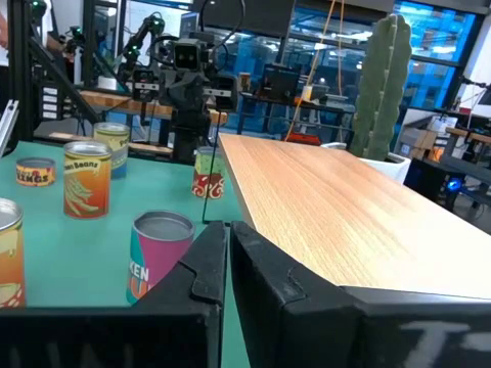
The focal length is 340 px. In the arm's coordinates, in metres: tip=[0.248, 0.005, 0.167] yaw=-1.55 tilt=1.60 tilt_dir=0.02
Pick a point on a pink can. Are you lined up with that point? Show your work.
Pink can: at (158, 253)
Spot straight below the gripper: (219, 312)
Offset right in the image ~ -0.033 m
Offset up in the image ~ 0.166 m
Image right, in the arm's axes = (cos(yaw), sin(yaw)) = (cos(-1.55), sin(-1.55)) = (0.021, -1.000)
Image up, in the arm's axes = (-sin(yaw), cos(yaw)) = (1.000, 0.021)
Move = offset right * image right + offset up * image up = -0.033 * (0.021, -1.000) + 0.166 * (1.000, 0.021) = (0.165, 0.036) m
Goal = tip + move = (0.248, 0.005) + (0.165, 0.036) = (0.413, 0.041) m
Length of the move = sqrt(0.165**2 + 0.036**2) = 0.169 m
Lined up (within 0.02 m)? 0.169 >= 0.02, so no
